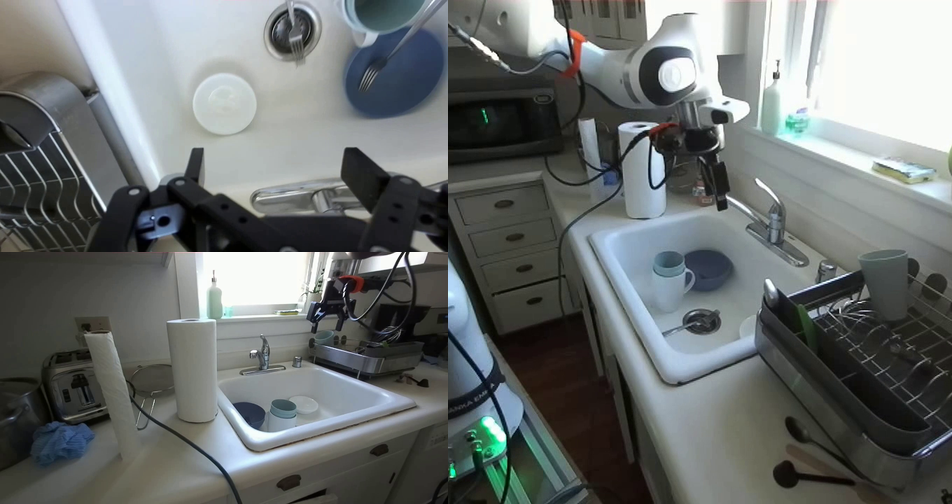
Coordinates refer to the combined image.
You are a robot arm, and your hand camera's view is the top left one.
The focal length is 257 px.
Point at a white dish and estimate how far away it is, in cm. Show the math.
Position in the image: (224, 103)
Edges: (192, 103), (256, 103)
Apparent span = 256 - 192 = 64 px
Physical span ~ 13.9 cm
Distance = focal length * physical span / apparent span = 257 * 13.9 / 64 = 55.8 cm
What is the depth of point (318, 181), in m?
0.486
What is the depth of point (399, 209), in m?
0.090
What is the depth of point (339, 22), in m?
0.507
